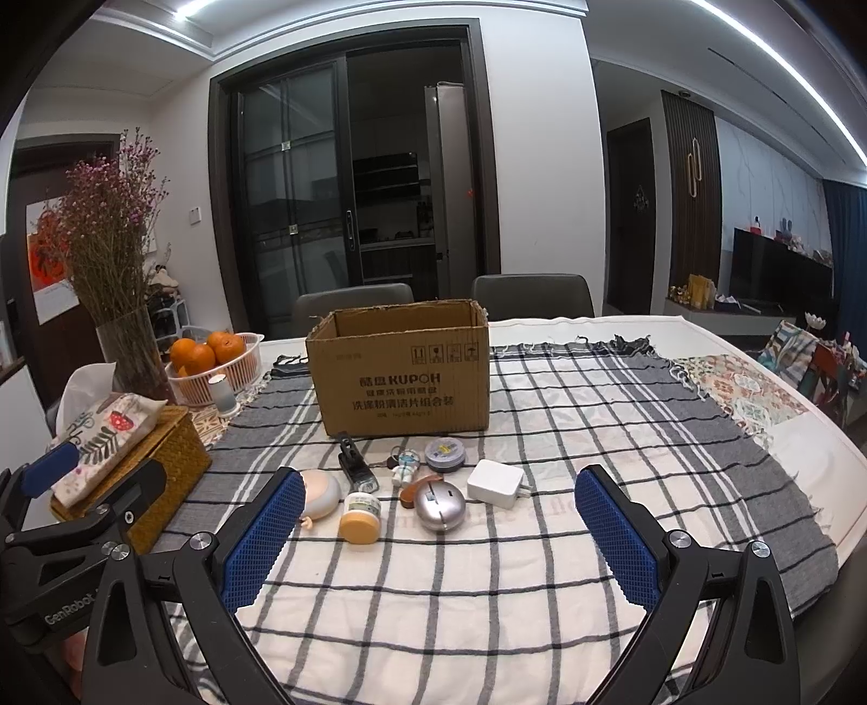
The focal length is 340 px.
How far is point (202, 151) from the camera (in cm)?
123.3
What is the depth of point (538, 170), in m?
1.385
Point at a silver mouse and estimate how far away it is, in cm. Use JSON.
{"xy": [440, 505], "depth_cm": 30.9}
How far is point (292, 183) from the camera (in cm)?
148.4
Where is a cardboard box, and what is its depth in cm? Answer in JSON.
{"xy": [393, 370], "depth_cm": 41.0}
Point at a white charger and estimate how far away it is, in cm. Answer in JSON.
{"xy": [495, 483], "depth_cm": 33.8}
